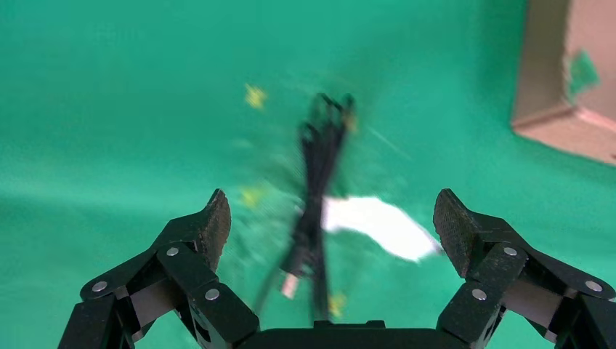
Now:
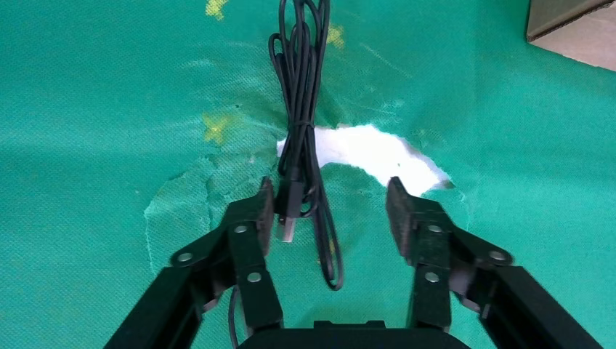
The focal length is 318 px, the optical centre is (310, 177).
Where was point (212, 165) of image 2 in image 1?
[244, 225]
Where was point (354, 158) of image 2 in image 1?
[361, 225]
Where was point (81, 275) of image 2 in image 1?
hidden
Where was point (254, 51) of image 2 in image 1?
[284, 135]
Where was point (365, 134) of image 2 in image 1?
[370, 204]
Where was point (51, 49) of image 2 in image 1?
[131, 129]
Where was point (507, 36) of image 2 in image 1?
[495, 126]
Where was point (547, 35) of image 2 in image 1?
[528, 128]
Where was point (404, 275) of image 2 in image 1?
hidden
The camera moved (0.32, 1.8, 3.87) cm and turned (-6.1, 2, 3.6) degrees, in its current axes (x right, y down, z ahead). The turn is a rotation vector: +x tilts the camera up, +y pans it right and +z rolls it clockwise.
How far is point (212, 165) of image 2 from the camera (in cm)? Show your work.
Same point in image 1: (244, 225)
Lens distortion: small
With the camera's turn undone = (244, 225) rotated by (6.1, -2, -3.6) degrees = (235, 195)
Parallax in y = 195 - 165 = 30 px
Pixels from centre = 195 - 177 = 18 px
Depth = (focal length * move down - pixels from centre * move ahead) / parallax = (318 * 1.8 - 18 * 3.87) / 30 = (572.4 - 69.66) / 30 = 502.74 / 30 = 16.8 cm
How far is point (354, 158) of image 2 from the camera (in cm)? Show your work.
Same point in image 1: (361, 225)
Lens distortion: small
With the camera's turn undone = (361, 225) rotated by (6.1, -2, -3.6) degrees = (351, 188)
Parallax in y = 188 - 158 = 30 px
Pixels from centre = 188 - 177 = 11 px
Depth = (focal length * move down - pixels from centre * move ahead) / parallax = (318 * 1.8 - 11 * 3.87) / 30 = (572.4 - 42.57) / 30 = 529.83 / 30 = 17.7 cm
